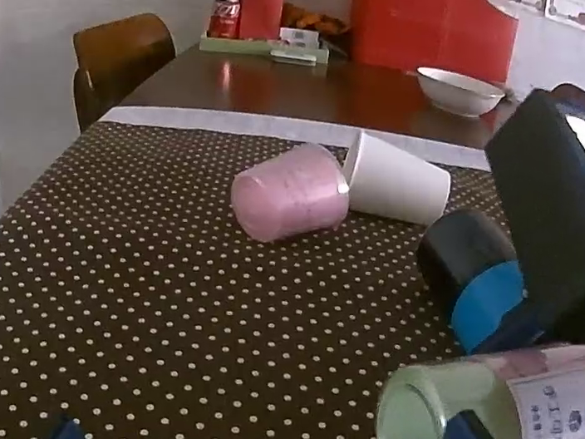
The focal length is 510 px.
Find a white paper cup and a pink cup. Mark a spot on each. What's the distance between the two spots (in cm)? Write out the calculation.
White paper cup: at (392, 183), depth ≈ 41.4 cm
Pink cup: at (291, 194), depth ≈ 36.4 cm
Difference across the image ≈ 9.1 cm
Depth difference = 41.4 − 36.4 = 5.0 cm
Total distance = √(difference across the image² + depth difference²) = √(9.1² + 5.0²) = 10.4 cm
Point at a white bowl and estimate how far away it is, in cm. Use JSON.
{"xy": [466, 96], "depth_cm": 81.6}
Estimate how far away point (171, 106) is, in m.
0.67
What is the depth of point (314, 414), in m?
0.26
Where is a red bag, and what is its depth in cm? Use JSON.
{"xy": [430, 17], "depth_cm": 107.2}
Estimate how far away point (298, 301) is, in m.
0.34
